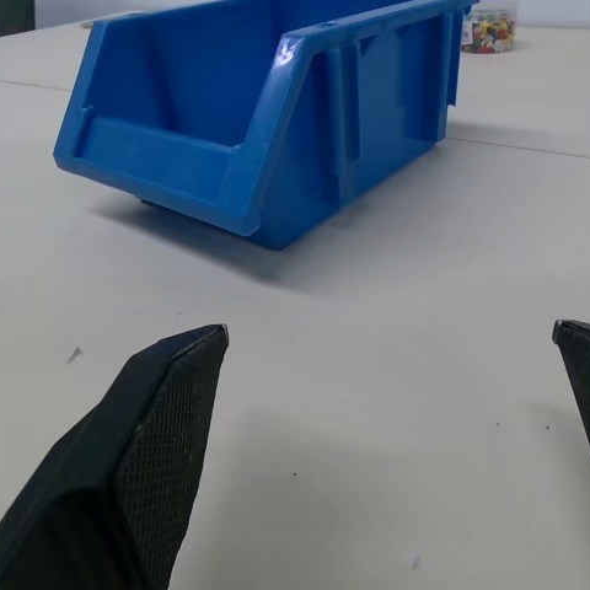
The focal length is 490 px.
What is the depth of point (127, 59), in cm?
21.5
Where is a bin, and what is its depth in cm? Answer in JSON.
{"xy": [262, 135], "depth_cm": 16.0}
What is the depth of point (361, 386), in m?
0.134
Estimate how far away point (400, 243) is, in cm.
20.2
